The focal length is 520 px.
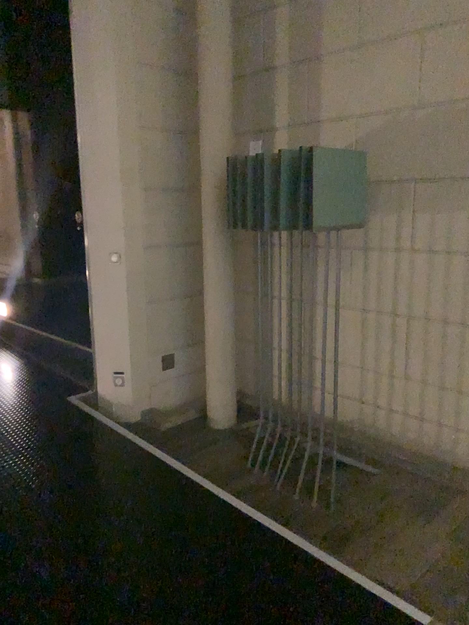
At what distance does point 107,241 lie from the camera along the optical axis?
11.8 feet

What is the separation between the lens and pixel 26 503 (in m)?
2.51

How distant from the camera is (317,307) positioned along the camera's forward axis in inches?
142

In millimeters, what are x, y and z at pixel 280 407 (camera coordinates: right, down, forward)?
(336, 723, 3678)

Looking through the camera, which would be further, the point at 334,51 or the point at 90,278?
the point at 90,278

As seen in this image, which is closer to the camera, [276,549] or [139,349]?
[276,549]

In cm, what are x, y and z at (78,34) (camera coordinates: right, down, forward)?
(-101, -177, 339)

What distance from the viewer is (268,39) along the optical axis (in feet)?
11.8

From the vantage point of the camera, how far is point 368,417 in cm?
347

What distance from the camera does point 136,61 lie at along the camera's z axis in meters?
3.44

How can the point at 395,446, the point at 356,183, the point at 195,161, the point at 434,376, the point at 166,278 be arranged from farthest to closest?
the point at 166,278, the point at 195,161, the point at 395,446, the point at 434,376, the point at 356,183

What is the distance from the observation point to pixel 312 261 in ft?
11.6

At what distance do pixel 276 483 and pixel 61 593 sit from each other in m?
1.29

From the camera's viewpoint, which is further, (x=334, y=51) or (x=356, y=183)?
(x=334, y=51)

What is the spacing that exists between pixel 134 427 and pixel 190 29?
2753 millimetres

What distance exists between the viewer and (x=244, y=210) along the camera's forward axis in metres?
2.92

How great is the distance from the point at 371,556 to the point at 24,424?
2219mm

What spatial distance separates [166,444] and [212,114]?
2116mm

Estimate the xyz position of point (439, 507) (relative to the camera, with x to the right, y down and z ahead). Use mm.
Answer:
(1049, 1030, 2645)

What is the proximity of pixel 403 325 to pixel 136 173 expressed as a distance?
2012mm

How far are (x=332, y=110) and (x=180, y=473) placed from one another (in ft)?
7.88

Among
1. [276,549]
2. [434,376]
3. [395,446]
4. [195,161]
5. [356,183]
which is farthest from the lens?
[195,161]

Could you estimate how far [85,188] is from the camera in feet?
11.8
